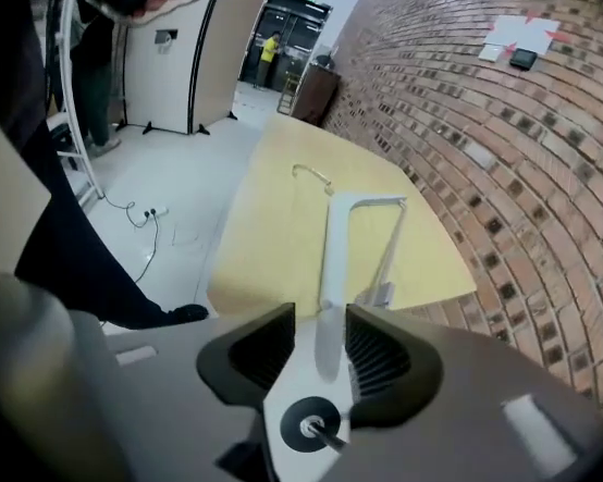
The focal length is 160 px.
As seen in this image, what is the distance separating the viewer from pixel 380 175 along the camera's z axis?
1.462ft

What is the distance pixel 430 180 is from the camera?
49.1 cm

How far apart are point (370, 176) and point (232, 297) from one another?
432 mm

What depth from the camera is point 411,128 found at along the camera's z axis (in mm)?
576

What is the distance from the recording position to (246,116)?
1.952 meters

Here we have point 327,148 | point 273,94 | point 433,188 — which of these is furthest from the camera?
point 273,94

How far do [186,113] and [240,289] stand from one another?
1.865m

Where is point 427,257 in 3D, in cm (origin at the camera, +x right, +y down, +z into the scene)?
(25.9, 3.9, 28.6)

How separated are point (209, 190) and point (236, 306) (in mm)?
1176

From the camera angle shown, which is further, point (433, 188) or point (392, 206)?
point (433, 188)

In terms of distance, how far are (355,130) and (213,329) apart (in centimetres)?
147.2

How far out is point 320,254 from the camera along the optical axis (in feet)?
0.665

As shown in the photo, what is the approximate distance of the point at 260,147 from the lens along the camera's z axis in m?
0.293

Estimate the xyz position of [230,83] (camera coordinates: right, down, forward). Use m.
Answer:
(-0.908, -1.827, 1.387)

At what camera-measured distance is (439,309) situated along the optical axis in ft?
1.360

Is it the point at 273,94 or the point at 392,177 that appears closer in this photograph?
the point at 392,177

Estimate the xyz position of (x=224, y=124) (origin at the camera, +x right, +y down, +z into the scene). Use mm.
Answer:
(-973, -1386, 1649)

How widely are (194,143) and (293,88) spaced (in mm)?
2384

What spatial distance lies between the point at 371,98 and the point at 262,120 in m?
1.739

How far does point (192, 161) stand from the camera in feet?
3.805

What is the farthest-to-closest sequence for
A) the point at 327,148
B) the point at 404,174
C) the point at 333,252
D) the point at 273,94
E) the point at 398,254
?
the point at 273,94 → the point at 404,174 → the point at 327,148 → the point at 398,254 → the point at 333,252

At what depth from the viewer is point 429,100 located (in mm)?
461

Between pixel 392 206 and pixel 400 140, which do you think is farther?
pixel 400 140
